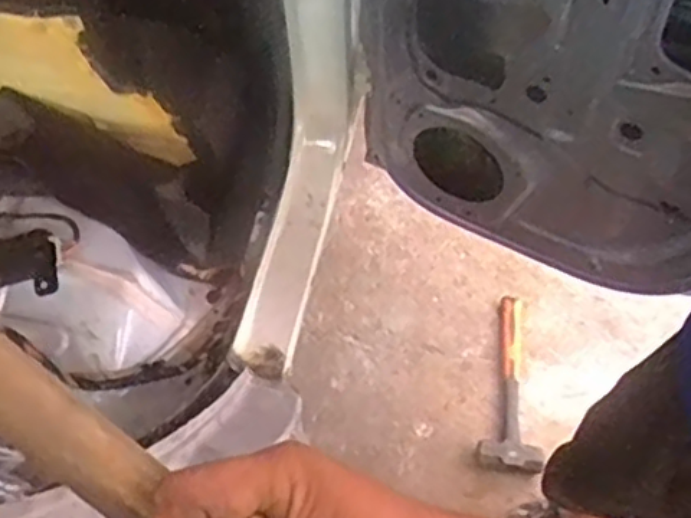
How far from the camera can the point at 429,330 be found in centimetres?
169.7

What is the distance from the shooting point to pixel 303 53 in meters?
1.25

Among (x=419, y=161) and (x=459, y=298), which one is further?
(x=459, y=298)

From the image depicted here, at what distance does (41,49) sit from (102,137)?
15.9 cm

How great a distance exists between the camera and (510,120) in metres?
1.10

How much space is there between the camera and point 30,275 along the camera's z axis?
3.577 ft

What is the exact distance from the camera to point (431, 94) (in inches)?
44.76

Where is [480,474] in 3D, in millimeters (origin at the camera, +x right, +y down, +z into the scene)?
(250, 399, 1522)

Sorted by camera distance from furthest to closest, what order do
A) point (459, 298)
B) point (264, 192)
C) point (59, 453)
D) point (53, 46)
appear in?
point (459, 298) > point (264, 192) > point (53, 46) > point (59, 453)

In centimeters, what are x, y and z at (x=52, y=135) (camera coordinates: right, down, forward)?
(-41.2, -17.3, 115.3)

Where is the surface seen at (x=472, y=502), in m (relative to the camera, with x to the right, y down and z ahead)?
(0.235, 0.449, 1.511)

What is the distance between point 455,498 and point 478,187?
0.63 m

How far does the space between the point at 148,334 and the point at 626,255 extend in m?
0.70

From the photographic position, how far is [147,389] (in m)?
1.18

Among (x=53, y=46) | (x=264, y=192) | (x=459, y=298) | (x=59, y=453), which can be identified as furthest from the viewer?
(x=459, y=298)

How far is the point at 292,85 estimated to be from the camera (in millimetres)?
1279

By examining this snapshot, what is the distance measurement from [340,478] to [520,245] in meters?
1.01

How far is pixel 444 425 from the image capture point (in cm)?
158.6

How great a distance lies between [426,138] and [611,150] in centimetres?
27.1

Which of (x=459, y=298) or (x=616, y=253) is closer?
(x=616, y=253)

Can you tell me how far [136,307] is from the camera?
45.16 inches

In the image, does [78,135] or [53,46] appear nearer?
[53,46]

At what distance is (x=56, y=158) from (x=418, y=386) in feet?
2.72
